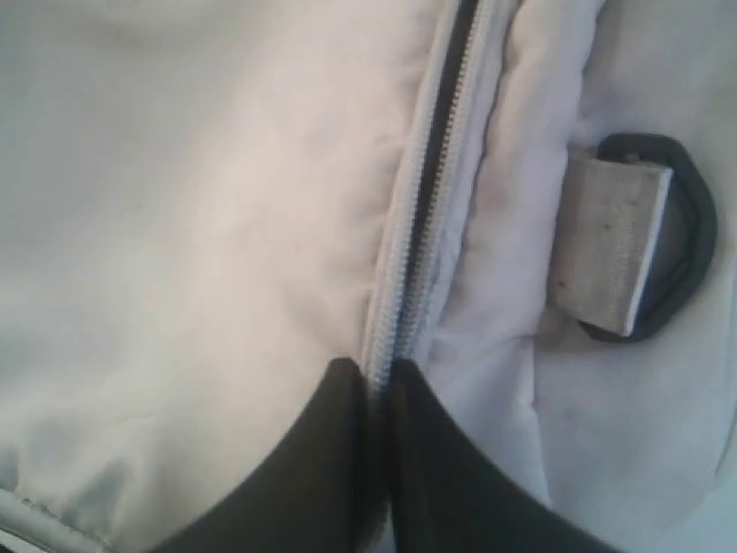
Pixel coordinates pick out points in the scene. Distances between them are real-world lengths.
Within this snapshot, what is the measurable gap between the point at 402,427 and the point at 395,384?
0.01m

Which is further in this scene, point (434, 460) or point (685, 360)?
point (685, 360)

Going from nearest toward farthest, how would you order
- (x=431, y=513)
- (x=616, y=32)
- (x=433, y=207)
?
(x=431, y=513), (x=433, y=207), (x=616, y=32)

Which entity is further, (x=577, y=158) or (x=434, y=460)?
(x=577, y=158)

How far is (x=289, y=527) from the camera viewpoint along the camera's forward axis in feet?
0.21

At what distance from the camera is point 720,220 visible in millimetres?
148

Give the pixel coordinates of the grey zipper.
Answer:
(403,266)

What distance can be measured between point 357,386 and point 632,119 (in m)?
0.10

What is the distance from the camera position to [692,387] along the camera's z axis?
5.85 inches

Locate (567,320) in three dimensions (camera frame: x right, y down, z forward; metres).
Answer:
(0.055, 0.019, 0.158)

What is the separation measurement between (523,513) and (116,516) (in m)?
0.13

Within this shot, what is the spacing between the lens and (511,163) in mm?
135

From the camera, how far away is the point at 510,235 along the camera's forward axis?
139 mm

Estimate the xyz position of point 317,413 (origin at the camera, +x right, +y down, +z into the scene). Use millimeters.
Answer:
(-8, 26, 93)

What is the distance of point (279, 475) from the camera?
0.07 meters

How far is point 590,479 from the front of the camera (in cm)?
15.2

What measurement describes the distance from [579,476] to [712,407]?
38mm

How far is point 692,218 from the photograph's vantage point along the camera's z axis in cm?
14.8
